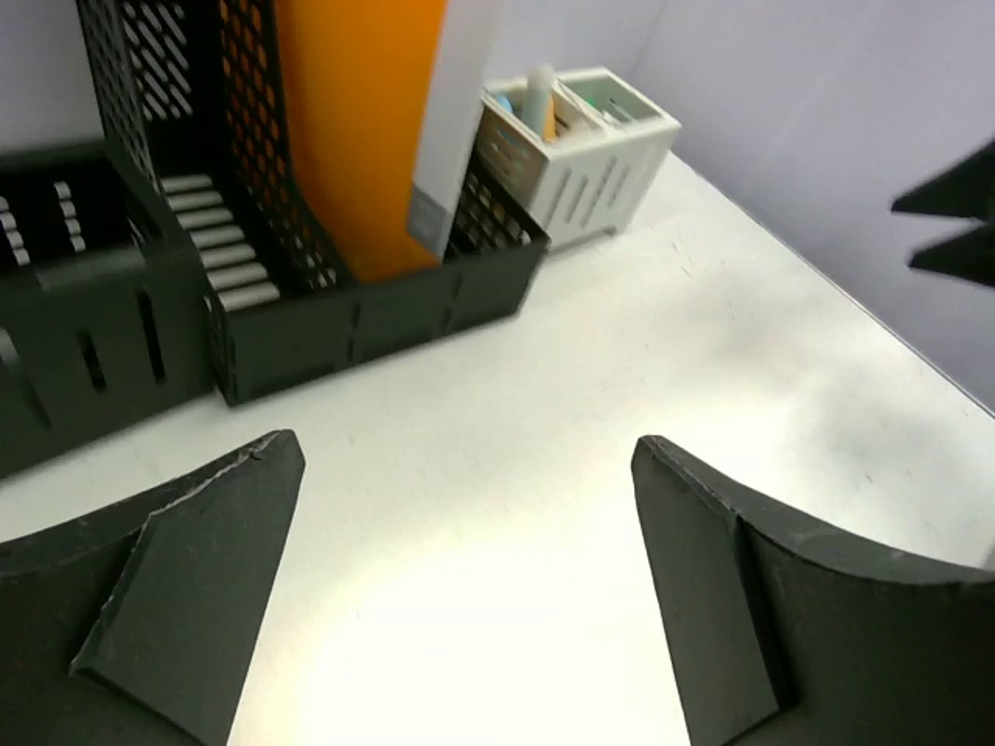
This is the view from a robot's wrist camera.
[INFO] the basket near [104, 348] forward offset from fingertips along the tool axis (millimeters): 124
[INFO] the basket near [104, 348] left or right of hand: left
